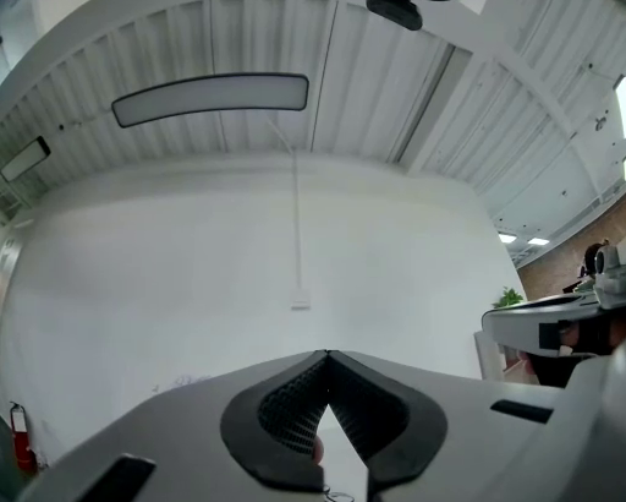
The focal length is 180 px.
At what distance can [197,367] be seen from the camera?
2.106ft

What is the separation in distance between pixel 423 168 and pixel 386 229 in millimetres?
1094

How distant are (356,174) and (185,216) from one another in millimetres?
1257

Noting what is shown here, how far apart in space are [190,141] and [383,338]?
195.0 cm

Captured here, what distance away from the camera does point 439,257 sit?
1.083 m

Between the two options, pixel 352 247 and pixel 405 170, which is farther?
pixel 405 170

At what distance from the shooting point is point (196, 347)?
685 mm

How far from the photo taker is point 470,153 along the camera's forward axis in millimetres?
1404

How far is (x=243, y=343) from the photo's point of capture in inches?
28.55

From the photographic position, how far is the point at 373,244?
1065mm

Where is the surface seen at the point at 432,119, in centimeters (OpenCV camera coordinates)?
(87.4, -100.9, 105.8)

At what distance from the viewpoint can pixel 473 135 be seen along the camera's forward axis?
1.222 metres

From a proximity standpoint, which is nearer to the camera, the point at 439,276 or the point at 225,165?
the point at 439,276

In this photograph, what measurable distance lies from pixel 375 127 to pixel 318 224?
0.983 m

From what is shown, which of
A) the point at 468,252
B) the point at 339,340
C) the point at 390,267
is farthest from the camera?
the point at 468,252

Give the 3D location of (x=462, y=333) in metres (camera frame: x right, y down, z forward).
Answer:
(0.875, 0.486, 0.825)

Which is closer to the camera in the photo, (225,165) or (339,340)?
(339,340)

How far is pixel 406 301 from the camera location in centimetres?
89.9

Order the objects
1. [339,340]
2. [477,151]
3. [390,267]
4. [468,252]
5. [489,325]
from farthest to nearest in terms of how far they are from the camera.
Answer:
[477,151] > [468,252] > [390,267] > [339,340] > [489,325]

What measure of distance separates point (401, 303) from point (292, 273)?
59.7cm

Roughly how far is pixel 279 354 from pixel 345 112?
5.244 ft

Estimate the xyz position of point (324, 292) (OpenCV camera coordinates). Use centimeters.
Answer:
(5.6, 20.1, 88.5)

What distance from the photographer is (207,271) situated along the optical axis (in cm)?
86.8
